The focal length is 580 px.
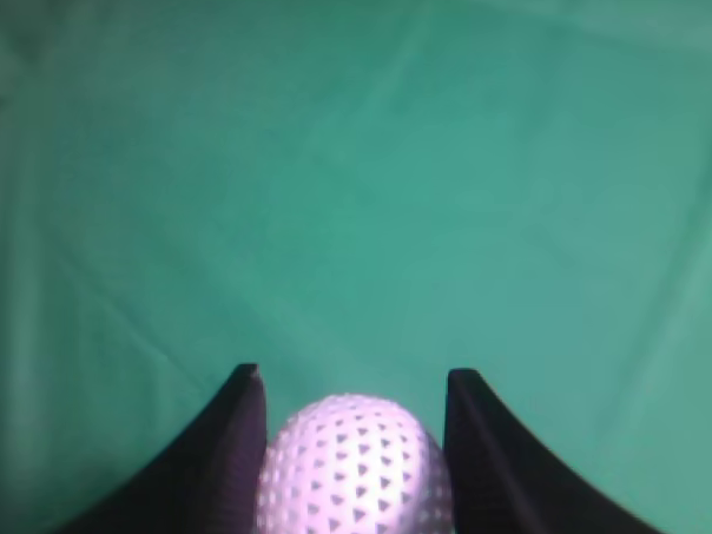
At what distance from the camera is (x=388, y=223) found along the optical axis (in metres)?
0.403

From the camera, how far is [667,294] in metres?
0.309

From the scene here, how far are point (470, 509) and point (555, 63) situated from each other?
386mm

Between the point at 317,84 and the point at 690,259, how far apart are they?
30.7 centimetres

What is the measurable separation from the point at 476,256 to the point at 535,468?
0.945 feet

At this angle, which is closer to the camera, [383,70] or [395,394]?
[395,394]

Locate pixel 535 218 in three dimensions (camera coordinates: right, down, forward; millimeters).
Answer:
(112, -30, 360)

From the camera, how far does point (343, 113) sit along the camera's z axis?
0.466m

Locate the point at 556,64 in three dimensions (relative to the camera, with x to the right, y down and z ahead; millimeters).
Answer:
(144, -146, 410)

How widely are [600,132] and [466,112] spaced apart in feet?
0.318

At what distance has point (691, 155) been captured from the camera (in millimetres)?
340

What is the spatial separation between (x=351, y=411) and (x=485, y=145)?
0.320m

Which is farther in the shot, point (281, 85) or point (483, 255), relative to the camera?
point (281, 85)

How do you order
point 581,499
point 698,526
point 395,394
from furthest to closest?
point 395,394
point 698,526
point 581,499

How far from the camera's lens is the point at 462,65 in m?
0.444

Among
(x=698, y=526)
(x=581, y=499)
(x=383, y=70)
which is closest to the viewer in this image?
(x=581, y=499)

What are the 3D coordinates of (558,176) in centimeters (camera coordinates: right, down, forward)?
(12.9, -5.8, 36.7)

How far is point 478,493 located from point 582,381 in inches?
9.27

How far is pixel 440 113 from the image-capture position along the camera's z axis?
43.3 centimetres

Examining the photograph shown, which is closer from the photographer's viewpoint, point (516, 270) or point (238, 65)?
point (516, 270)

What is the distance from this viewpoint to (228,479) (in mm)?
85

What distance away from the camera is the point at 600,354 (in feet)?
1.009

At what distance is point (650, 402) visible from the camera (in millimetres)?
288
